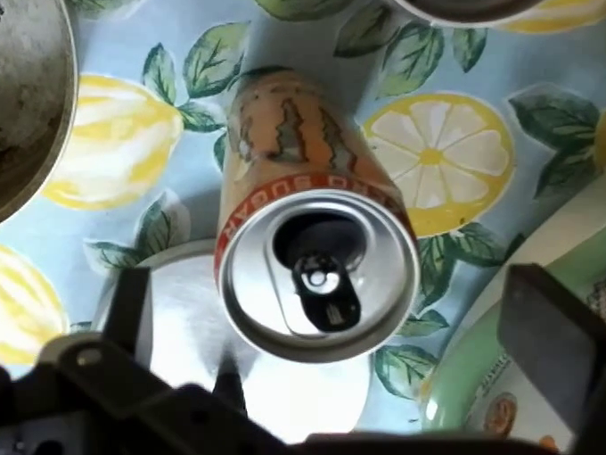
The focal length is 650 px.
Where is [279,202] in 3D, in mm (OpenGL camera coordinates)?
(-6, 6, -169)

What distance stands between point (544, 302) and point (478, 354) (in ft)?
0.446

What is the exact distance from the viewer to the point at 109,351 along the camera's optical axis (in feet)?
0.369

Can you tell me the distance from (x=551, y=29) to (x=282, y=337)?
206 millimetres

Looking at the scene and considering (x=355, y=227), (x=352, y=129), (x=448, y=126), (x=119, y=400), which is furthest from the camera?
(x=448, y=126)

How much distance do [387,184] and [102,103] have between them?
6.77 inches

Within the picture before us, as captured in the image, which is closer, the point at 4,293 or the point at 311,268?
the point at 311,268

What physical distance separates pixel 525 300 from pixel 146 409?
3.84 inches

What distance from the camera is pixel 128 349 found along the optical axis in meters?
0.121

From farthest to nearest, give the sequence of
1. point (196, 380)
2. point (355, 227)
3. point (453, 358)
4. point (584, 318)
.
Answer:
1. point (196, 380)
2. point (453, 358)
3. point (355, 227)
4. point (584, 318)

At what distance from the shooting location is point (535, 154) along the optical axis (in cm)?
33.4

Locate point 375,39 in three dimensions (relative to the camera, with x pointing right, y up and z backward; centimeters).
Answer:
(3.2, 8.6, -30.4)

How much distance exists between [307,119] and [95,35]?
5.00 inches

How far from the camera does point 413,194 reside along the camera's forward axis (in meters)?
0.338

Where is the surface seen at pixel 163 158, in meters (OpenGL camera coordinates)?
(-0.070, 0.034, -0.319)

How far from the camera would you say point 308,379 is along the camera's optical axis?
352mm

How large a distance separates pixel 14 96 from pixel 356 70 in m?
0.163

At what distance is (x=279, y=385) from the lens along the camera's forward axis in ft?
1.155

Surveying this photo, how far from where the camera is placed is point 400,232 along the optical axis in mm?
175

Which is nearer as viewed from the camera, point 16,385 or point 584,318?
point 16,385

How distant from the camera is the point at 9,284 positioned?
13.47 inches

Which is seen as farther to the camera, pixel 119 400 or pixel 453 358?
pixel 453 358

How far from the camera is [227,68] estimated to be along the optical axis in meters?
0.303
